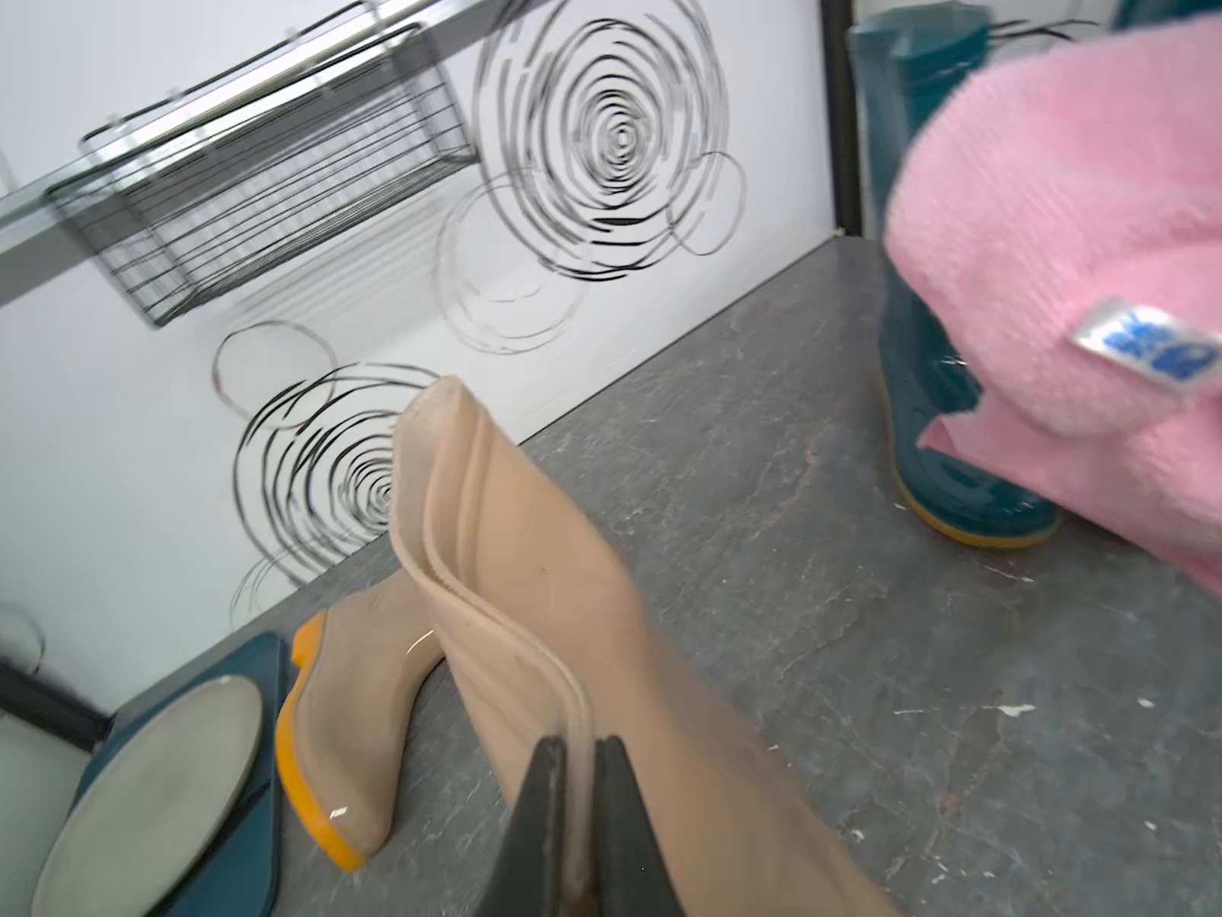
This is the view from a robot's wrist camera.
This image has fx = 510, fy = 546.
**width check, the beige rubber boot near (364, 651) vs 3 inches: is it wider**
Yes.

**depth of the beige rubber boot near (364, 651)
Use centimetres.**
Looks like 43 centimetres.

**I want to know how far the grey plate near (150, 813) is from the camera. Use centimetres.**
45 centimetres from the camera.

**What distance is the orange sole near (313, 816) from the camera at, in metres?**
Somewhere near 0.32 metres.

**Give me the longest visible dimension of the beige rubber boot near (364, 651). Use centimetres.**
Around 22 centimetres, longest side.

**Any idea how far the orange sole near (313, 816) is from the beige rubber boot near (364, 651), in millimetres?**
It comes to 128 millimetres.

